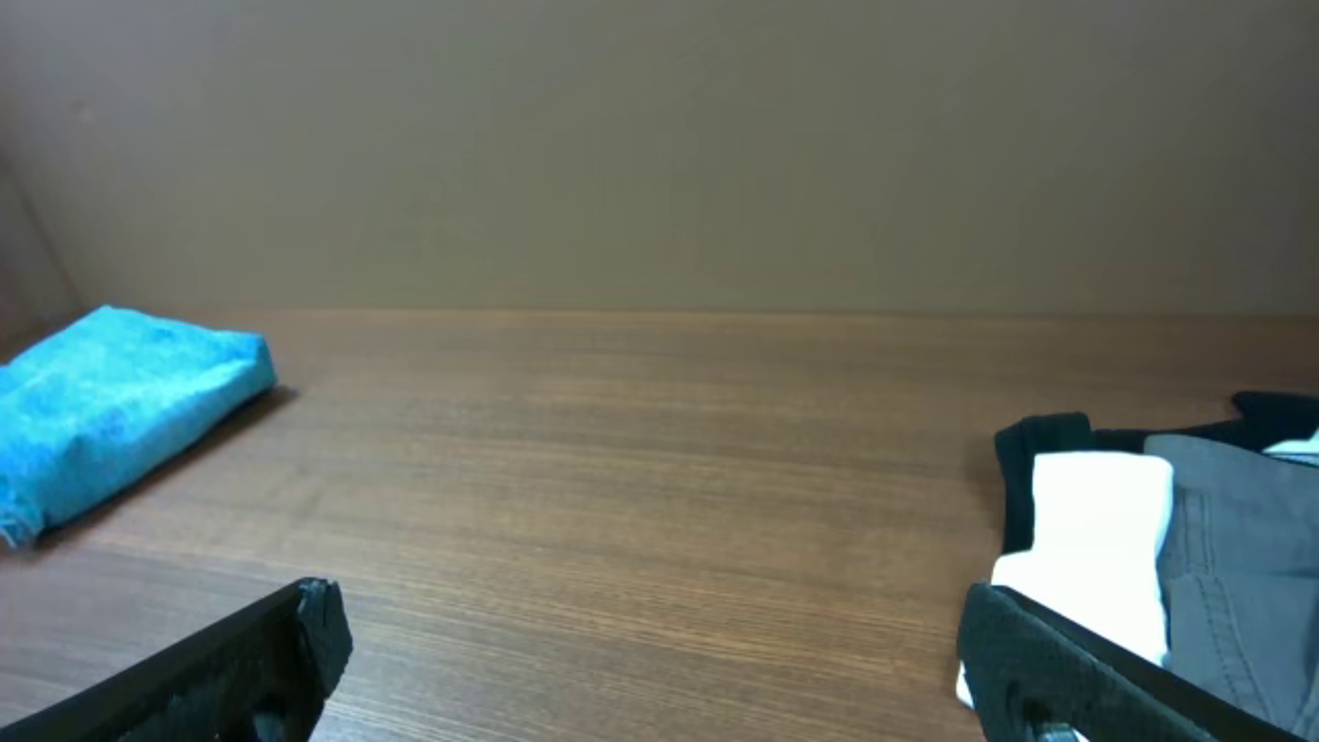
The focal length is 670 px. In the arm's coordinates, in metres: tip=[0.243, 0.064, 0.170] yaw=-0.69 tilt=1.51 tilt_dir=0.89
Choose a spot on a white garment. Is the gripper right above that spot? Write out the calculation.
White garment: pixel (1101, 491)
Spot straight below the gripper: below the image
Offset right in the image ≈ 0.197 m
Offset up in the image ≈ 0.184 m
Image right, in the arm's axes = (cos(yaw), sin(yaw)) = (cos(-0.69), sin(-0.69)) = (0.771, -0.637)
Image up, in the arm's axes = (-sin(yaw), cos(yaw)) = (0.637, 0.771)
Move = offset right × image right + offset up × image up = 0.197 × (0.771, -0.637) + 0.184 × (0.637, 0.771) = (0.269, 0.016) m
New position = tip + move = (0.243, 0.064) + (0.269, 0.016) = (0.512, 0.080) m
Distance to move = √(0.269² + 0.016²) = 0.269 m
Lined up (within 0.02 m)? 0.269 ≥ 0.02, so no
